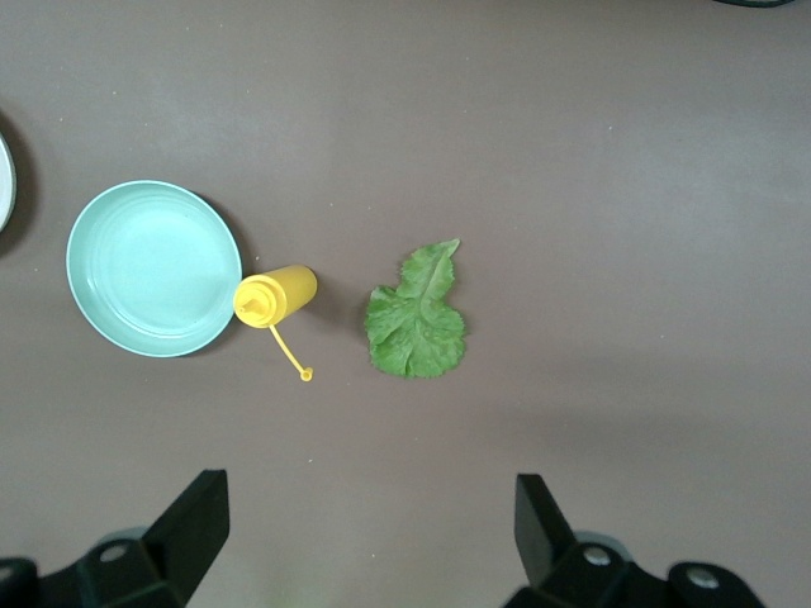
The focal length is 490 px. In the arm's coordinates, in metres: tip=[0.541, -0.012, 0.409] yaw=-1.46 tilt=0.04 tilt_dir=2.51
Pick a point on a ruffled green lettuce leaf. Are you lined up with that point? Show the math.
Ruffled green lettuce leaf: at (417, 316)
Spot straight below the gripper: (406, 306)
Error right in the picture ≈ 0.013 m
Error up in the picture ≈ -0.010 m
Picture right, in the arm's axes = (cos(yaw), sin(yaw)) = (cos(-1.46), sin(-1.46)) = (0.111, -0.994)
Picture up, in the arm's axes = (-sin(yaw), cos(yaw)) = (0.994, 0.111)
Move = error right × picture right + error up × picture up = 0.013 × (0.111, -0.994) + (-0.010) × (0.994, 0.111) = (-0.008, -0.014) m
Target = tip + move = (0.541, -0.012) + (-0.008, -0.014) = (0.533, -0.026) m
Length of the move = √((-0.008)² + (-0.014)²) = 0.016 m
Lined up (within 0.02 m)? 0.016 < 0.02, so yes
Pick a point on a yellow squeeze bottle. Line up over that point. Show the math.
Yellow squeeze bottle: at (278, 297)
Spot straight below the gripper: (406, 306)
Error right in the picture ≈ -0.107 m
Error up in the picture ≈ 0.031 m
Picture right, in the arm's axes = (cos(yaw), sin(yaw)) = (cos(-1.46), sin(-1.46)) = (0.111, -0.994)
Picture up, in the arm's axes = (-sin(yaw), cos(yaw)) = (0.994, 0.111)
Move = error right × picture right + error up × picture up = -0.107 × (0.111, -0.994) + 0.031 × (0.994, 0.111) = (0.019, 0.110) m
Target = tip + move = (0.541, -0.012) + (0.019, 0.110) = (0.560, 0.098) m
Length of the move = √(0.019² + 0.110²) = 0.112 m
Lined up before moving (within 0.02 m)? 0.112 ≥ 0.02, so no
